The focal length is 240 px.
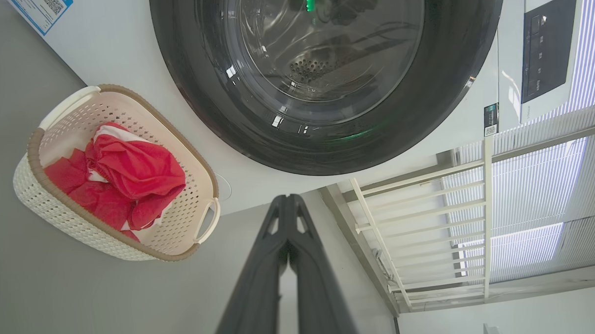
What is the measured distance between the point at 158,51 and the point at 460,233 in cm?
245.6

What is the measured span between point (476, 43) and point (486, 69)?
93 millimetres

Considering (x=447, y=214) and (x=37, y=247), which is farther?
(x=447, y=214)

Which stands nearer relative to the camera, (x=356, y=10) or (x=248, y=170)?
(x=356, y=10)

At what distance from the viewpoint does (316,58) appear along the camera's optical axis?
0.447 meters

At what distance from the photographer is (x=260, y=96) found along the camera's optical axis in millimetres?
463

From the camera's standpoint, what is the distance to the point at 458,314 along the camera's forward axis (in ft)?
8.245

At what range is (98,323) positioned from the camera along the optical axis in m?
0.377

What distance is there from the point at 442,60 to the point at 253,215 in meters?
0.734

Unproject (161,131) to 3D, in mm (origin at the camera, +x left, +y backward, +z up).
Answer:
(278, -492, 72)

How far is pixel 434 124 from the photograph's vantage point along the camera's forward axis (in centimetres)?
40.4

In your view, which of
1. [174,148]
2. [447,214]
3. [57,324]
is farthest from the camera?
[447,214]

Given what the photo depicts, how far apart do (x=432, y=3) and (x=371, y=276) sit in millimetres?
2348

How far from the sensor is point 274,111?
0.473m

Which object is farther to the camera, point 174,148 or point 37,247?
point 174,148

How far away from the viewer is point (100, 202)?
0.392 meters

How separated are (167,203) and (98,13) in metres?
0.342

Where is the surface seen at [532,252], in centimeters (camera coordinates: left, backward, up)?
(-226.9, -220.1, -82.7)

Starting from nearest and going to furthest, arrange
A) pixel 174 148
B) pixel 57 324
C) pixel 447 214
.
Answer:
1. pixel 57 324
2. pixel 174 148
3. pixel 447 214

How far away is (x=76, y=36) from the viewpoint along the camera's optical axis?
0.418m

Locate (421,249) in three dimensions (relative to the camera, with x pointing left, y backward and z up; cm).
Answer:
(-116.8, -222.9, -78.3)

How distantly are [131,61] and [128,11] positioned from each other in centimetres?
8.3

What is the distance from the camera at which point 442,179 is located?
5.838 feet
